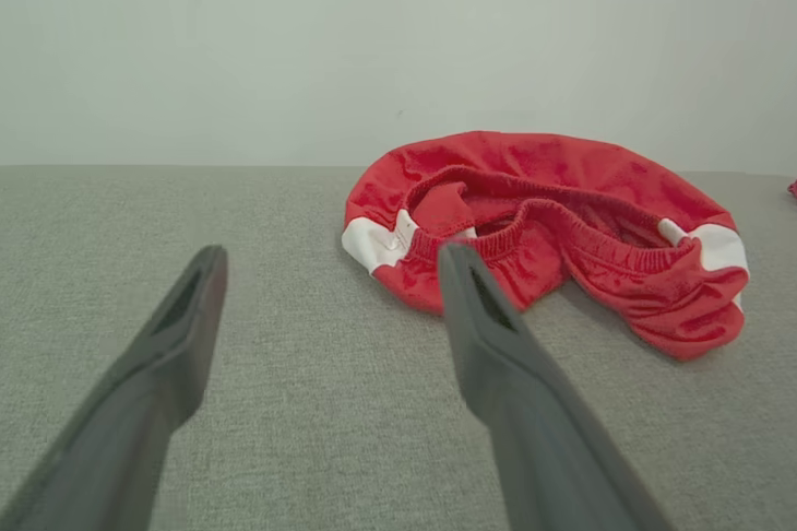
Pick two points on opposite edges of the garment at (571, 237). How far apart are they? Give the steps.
Actual span ≈ 21.6 cm
Edges: (350, 196), (747, 271)
Apparent span = √((747 - 350)² + (271 - 196)²) = 404 px
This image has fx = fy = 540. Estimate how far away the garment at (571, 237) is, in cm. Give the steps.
Distance from the camera = focal length × actual span / apparent span = 540 × 21.6 / 404 = 28.9 cm
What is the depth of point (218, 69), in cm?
64.5
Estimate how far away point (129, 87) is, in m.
0.644
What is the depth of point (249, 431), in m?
0.219
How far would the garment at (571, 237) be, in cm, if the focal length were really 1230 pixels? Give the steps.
Distance from the camera = focal length × actual span / apparent span = 1230 × 21.6 / 404 = 65.8 cm
